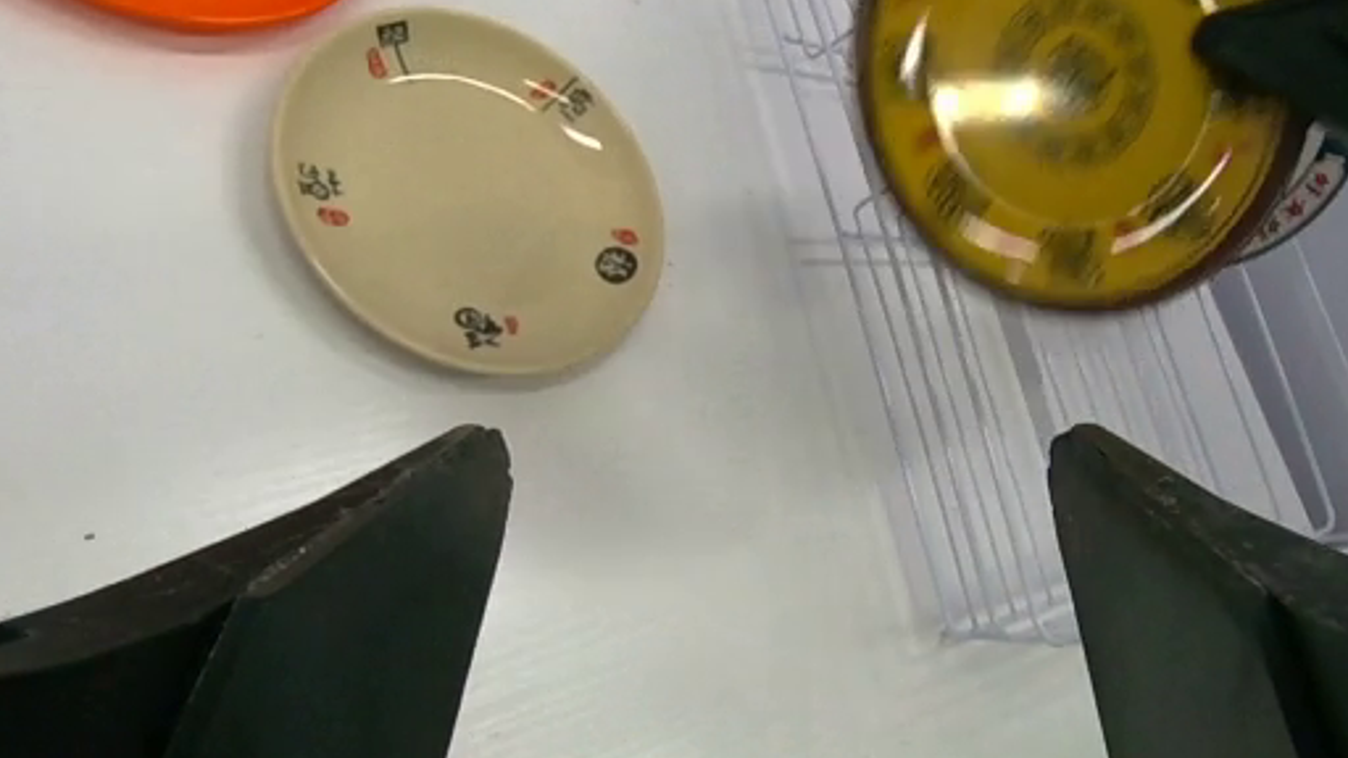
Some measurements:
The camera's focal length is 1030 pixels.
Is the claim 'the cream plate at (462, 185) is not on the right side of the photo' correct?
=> Yes
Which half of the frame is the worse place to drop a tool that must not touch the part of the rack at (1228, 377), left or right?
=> Right
